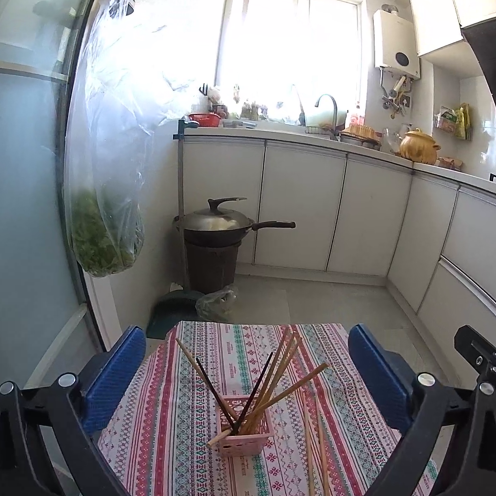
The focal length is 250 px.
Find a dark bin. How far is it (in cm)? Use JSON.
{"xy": [211, 266], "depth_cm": 106.7}
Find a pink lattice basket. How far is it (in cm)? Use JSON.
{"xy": [238, 444], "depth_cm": 29.4}
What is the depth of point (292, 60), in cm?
140.3
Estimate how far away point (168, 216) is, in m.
1.09
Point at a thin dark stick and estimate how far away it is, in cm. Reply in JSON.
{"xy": [240, 419], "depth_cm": 32.2}
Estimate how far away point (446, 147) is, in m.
1.17
